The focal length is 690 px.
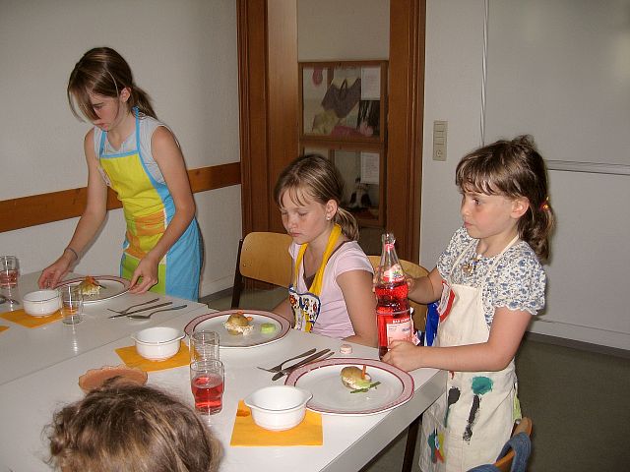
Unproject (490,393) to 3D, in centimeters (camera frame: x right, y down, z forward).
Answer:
(44, 39, 171)

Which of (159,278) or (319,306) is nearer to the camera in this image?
(319,306)

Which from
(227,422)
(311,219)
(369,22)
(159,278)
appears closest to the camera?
(227,422)

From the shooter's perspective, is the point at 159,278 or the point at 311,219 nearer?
the point at 311,219

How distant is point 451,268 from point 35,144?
242 cm

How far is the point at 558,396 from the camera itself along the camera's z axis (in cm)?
314

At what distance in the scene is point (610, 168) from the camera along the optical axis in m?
3.43

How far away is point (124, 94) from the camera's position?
2.33m

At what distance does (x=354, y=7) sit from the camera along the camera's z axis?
6.17 m

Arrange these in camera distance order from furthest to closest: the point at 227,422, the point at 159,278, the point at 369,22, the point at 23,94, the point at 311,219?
1. the point at 369,22
2. the point at 23,94
3. the point at 159,278
4. the point at 311,219
5. the point at 227,422

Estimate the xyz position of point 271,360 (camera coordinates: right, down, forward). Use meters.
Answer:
(-0.11, 0.31, 1.69)

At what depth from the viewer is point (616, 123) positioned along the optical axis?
11.1 feet

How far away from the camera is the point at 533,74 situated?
3555 mm

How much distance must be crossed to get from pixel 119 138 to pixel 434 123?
201 cm

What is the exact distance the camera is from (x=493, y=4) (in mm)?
3566

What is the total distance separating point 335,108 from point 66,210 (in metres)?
2.91

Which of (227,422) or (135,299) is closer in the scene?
(227,422)

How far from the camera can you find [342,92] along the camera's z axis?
233 inches

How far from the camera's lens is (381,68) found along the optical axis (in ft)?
18.7

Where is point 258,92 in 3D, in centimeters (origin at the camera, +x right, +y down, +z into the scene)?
(-37, -93, 446)

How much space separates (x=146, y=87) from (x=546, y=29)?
223cm

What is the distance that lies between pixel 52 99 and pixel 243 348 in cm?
230

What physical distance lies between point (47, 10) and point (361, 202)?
347 cm
